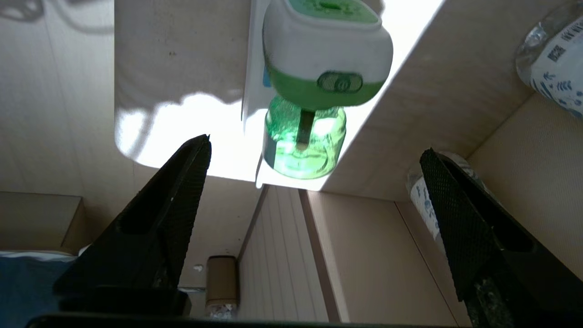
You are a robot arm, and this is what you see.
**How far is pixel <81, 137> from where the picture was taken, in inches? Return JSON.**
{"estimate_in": 43.5}

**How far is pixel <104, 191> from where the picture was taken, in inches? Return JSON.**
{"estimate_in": 51.1}

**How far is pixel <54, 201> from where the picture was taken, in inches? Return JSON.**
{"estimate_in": 49.1}

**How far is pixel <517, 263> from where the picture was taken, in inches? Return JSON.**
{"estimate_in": 2.8}

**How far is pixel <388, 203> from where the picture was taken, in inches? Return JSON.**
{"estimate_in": 14.5}

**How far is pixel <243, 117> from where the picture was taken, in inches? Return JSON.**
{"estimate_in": 9.5}

